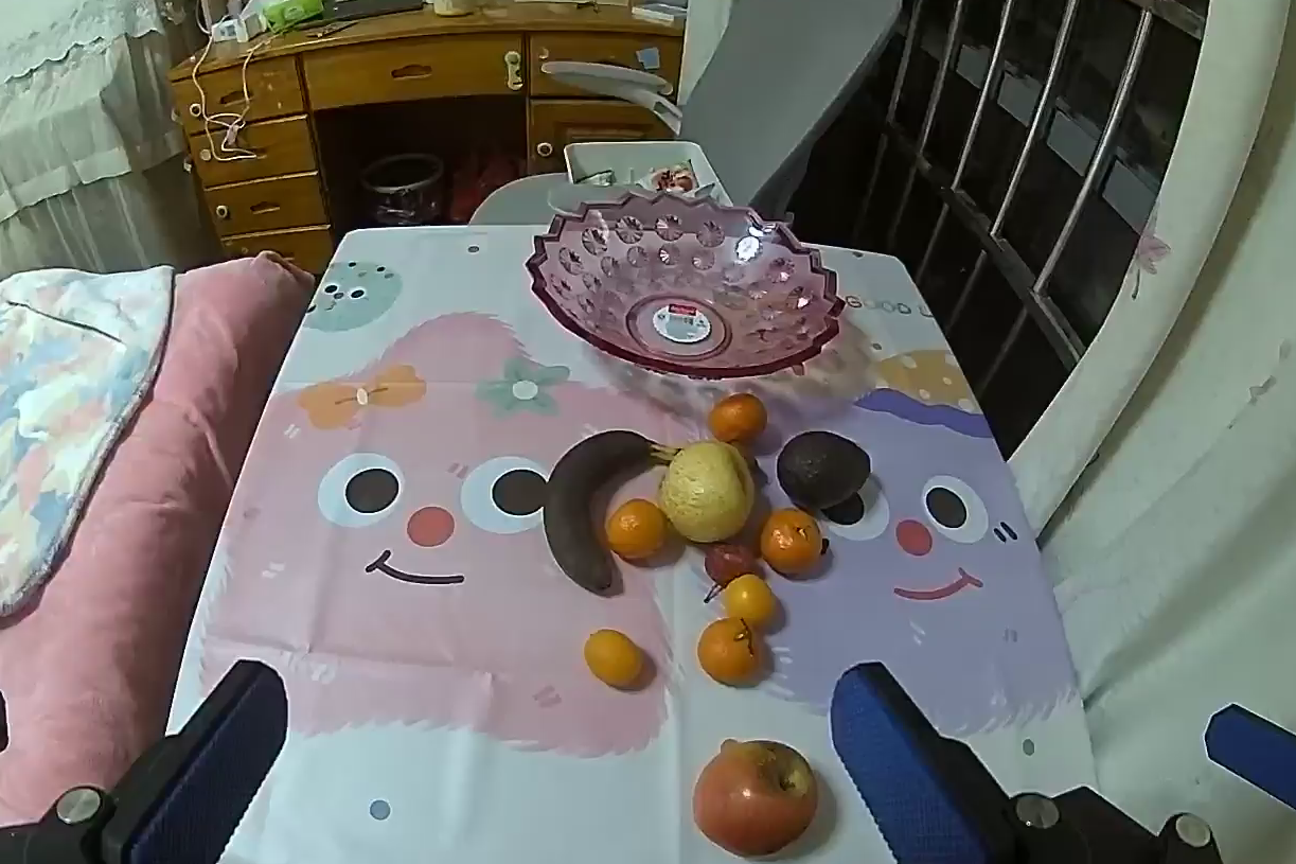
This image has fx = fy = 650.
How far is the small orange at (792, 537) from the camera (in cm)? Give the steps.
True size ≈ 4.4 cm
Edges: (792, 509), (792, 575)
Size in pixels = 575 - 509 = 66 px
Distance from the camera = focal length × true size / size in pixels = 650 × 4.4 / 66 = 43.3 cm
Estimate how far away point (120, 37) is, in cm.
100.1
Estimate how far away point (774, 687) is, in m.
0.383
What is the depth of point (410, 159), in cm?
165.5
